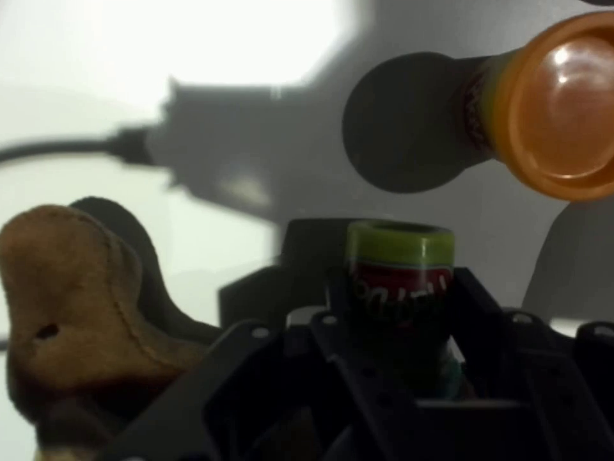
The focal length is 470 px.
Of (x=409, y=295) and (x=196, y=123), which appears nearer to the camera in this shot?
(x=409, y=295)

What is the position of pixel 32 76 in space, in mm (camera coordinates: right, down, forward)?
(-97, -55, 168)

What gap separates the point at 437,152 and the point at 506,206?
3.9cm

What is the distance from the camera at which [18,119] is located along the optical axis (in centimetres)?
17.2

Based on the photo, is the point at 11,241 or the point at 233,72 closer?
the point at 11,241

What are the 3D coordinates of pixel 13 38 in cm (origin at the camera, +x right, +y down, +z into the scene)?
(-10.1, -6.6, 16.4)

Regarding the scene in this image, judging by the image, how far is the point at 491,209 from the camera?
0.20 m

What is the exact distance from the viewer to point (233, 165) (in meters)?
0.18

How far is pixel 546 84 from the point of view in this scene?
0.13m

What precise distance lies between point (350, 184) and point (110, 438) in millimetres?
120

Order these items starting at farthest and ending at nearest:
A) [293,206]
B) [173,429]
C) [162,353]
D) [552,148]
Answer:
[293,206]
[162,353]
[552,148]
[173,429]

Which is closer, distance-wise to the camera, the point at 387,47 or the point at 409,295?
the point at 409,295

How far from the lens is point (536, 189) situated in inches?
5.18

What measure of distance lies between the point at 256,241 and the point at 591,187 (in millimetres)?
119

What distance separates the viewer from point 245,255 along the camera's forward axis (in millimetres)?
194

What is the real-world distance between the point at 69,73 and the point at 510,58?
0.481 ft

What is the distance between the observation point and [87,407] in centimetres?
14.1

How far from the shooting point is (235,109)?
0.18 metres

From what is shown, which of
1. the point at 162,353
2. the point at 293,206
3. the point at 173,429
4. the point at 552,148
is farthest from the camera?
the point at 293,206

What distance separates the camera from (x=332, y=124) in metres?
0.18

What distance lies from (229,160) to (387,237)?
0.230 ft

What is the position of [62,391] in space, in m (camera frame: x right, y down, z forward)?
(-0.076, 0.050, 0.147)
